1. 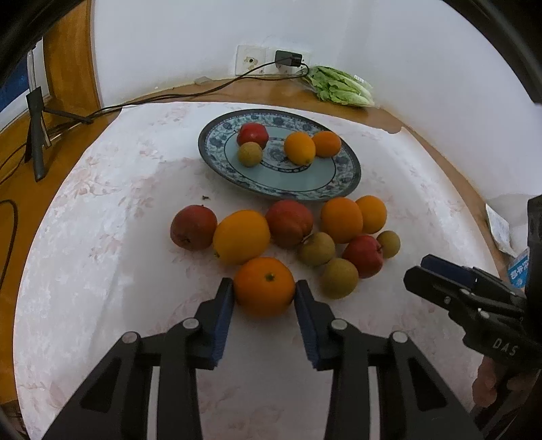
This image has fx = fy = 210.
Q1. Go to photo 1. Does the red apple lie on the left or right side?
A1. Right.

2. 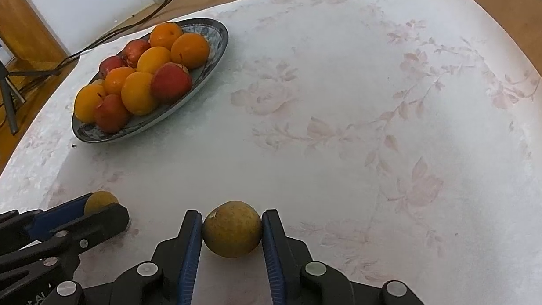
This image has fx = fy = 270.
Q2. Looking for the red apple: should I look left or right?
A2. Left.

